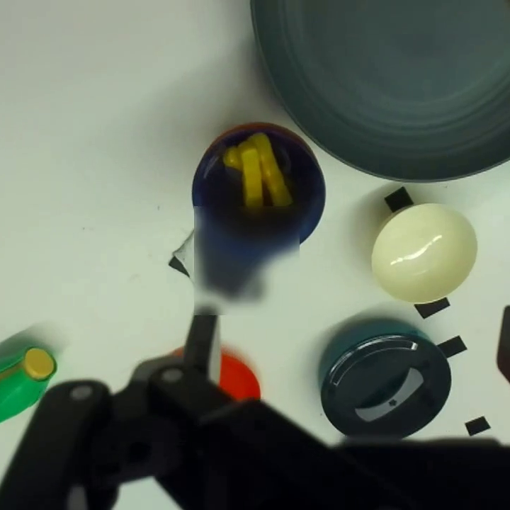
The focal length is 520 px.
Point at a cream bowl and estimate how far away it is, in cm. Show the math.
Location: (424, 254)
Endpoints: (398, 299), (449, 207)
Apparent size = sqrt((449 - 398)**2 + (299 - 207)**2) = 105 px
Actual size ~ 8.2 cm
Depth = focal length * actual size / apparent size = 520 * 8.2 / 105 = 40.6 cm
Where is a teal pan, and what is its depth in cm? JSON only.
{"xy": [386, 385], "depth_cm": 44.5}
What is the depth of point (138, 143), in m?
0.381
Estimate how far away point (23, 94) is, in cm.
36.3
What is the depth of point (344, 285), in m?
0.438
